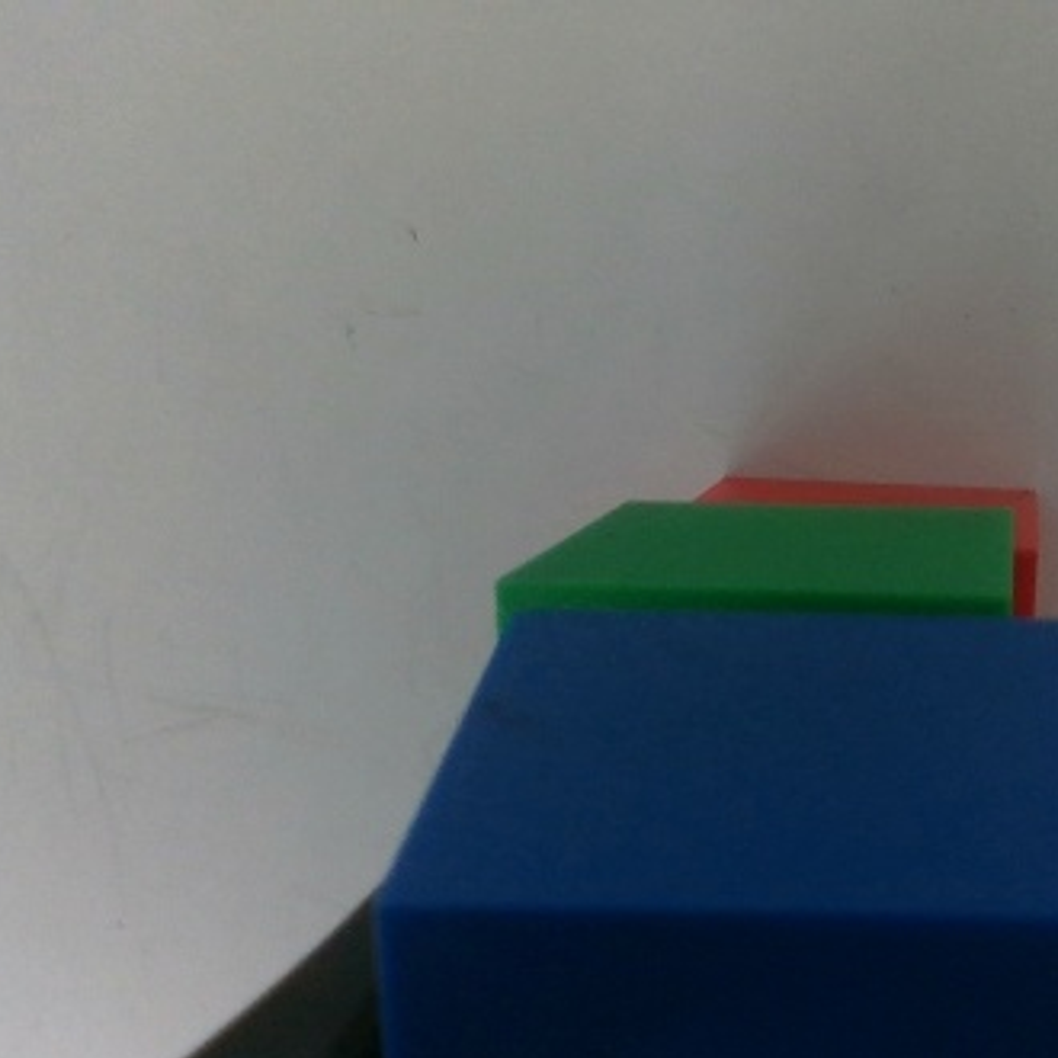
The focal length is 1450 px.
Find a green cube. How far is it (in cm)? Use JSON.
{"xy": [767, 562], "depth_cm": 15.8}
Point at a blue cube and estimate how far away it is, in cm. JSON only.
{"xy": [835, 864], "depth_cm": 9.0}
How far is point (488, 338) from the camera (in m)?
0.236
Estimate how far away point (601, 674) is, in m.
0.118
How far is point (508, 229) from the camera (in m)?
0.233
